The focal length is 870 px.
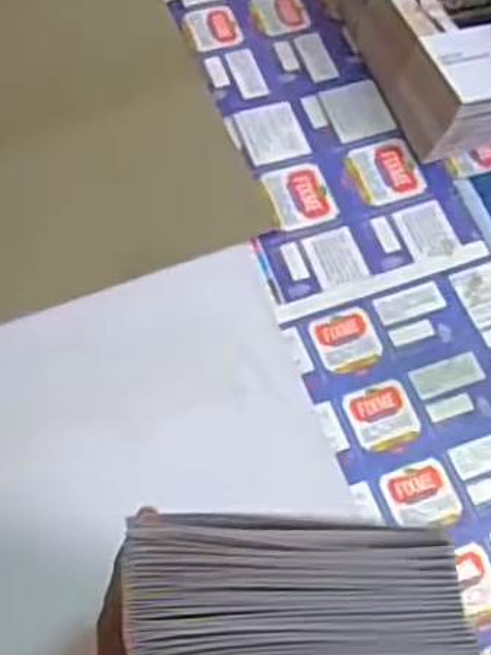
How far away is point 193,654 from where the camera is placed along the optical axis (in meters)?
0.25

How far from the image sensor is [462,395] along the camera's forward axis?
47.6 cm

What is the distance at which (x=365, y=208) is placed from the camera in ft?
1.75

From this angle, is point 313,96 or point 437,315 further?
point 313,96

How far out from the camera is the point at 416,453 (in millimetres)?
461

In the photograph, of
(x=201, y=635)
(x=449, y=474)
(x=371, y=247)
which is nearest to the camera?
(x=201, y=635)

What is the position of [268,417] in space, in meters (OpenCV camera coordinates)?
(0.012, 0.049, 0.469)

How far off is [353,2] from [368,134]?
90 millimetres

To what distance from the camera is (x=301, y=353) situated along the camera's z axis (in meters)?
0.48

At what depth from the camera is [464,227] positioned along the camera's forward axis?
52.8cm

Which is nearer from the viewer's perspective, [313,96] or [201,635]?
[201,635]

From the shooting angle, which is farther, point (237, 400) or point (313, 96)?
point (313, 96)

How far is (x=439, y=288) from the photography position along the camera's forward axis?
50.6 centimetres

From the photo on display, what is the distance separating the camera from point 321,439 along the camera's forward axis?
46.0 centimetres

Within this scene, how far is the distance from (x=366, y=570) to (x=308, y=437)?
0.657ft

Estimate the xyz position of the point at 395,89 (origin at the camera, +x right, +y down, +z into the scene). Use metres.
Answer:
(0.094, -0.148, 0.558)

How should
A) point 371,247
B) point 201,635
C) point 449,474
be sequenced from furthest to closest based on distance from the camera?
point 371,247, point 449,474, point 201,635

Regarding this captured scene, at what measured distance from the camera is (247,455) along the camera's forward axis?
0.46 metres

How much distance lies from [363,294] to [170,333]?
0.11 meters

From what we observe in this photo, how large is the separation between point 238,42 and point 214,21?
0.079ft

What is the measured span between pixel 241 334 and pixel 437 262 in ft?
0.41

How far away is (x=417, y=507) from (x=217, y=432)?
0.369 feet

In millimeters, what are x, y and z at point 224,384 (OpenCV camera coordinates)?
(-12, 32, 479)
